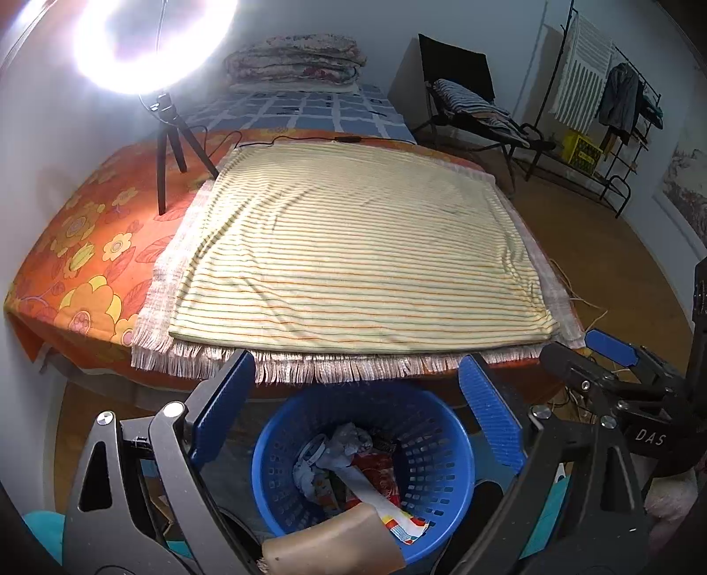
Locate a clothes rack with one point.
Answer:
[610, 97]

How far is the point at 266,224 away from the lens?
1.229ft

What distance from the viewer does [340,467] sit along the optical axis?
0.386 metres

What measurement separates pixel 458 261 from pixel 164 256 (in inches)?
16.79

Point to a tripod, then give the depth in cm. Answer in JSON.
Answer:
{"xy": [168, 133], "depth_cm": 35.3}

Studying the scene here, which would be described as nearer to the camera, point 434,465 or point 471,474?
point 471,474

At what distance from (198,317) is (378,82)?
1951 millimetres

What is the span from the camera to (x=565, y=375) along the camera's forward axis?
111 millimetres

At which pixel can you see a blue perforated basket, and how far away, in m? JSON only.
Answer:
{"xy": [424, 447], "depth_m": 0.351}

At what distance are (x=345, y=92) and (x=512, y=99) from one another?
1.462 metres

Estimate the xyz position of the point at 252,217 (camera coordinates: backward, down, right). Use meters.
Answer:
(-0.376, -0.091, -0.150)

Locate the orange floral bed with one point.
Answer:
[84,248]

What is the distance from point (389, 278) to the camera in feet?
1.128

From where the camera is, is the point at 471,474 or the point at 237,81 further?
the point at 237,81

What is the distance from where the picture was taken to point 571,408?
542 mm

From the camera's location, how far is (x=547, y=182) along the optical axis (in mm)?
1690

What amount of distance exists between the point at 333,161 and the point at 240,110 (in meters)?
0.676

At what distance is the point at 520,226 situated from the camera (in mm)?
513

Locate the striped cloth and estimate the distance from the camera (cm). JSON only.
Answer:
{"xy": [354, 248], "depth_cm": 36.8}

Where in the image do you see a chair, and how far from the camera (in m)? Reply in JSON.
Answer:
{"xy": [457, 68], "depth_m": 1.295}

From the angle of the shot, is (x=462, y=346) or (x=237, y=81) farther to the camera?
(x=237, y=81)

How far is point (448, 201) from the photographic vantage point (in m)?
0.493

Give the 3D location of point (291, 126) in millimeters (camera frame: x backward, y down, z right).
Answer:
(-749, -482, -195)
